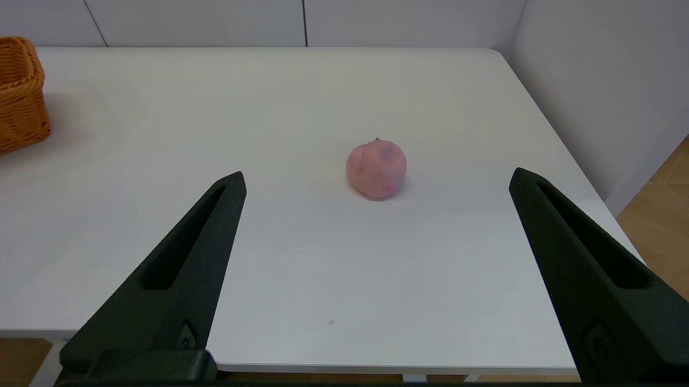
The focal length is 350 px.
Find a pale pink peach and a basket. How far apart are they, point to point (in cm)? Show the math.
Pale pink peach: pixel (377, 162), depth ≈ 36.3 cm
Basket: pixel (25, 125), depth ≈ 45.5 cm
Difference in the image plane ≈ 45.8 cm
Depth difference = 45.5 − 36.3 = 9.2 cm
Distance = √(difference in the image plane² + depth difference²) = √(45.8² + 9.2²) = 46.7 cm
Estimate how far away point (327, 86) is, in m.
0.583
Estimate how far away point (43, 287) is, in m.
0.324
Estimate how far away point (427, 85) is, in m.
0.577
